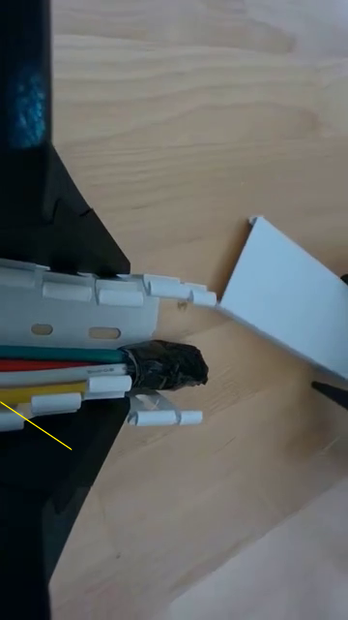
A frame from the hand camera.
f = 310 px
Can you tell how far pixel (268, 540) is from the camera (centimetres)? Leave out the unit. 17.2
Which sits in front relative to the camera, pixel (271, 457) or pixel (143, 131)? pixel (143, 131)
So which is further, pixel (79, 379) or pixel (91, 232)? pixel (79, 379)
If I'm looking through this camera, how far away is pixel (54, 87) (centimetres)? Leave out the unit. 11.2
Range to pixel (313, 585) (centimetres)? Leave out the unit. 19.1
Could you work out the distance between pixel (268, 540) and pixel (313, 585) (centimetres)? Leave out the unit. 5.7
